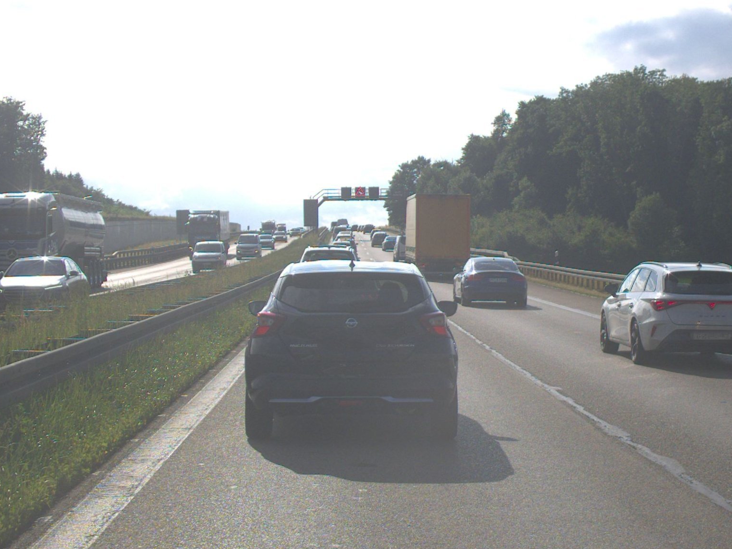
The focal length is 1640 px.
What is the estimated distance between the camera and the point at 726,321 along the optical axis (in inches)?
856

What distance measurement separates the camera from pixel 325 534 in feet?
29.2

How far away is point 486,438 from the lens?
13.3 metres

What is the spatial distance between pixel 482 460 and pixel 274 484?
84.8 inches

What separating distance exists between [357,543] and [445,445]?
4464mm

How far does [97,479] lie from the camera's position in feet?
36.7

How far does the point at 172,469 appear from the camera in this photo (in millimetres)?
11635

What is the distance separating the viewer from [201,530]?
361 inches

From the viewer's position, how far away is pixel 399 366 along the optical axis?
12.7 metres

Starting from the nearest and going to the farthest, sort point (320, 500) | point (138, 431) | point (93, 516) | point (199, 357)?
point (93, 516) → point (320, 500) → point (138, 431) → point (199, 357)

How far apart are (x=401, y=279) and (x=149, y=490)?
3269 millimetres

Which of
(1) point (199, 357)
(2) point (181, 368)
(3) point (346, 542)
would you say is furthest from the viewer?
(1) point (199, 357)

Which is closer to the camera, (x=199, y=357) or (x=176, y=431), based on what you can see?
(x=176, y=431)

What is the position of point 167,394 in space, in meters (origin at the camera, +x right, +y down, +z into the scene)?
(-1.92, 1.16, 15.94)

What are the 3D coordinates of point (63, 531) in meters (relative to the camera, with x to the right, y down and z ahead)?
(-1.67, 1.41, 9.06)

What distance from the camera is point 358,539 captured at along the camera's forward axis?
347 inches

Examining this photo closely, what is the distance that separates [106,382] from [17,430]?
285 cm

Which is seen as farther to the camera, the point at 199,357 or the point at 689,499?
the point at 199,357

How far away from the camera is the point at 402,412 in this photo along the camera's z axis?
12.7 meters

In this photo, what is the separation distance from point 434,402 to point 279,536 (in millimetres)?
4042

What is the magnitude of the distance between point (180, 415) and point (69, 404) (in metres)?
3.64

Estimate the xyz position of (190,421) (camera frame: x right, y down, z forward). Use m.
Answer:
(-1.59, 1.33, 14.93)
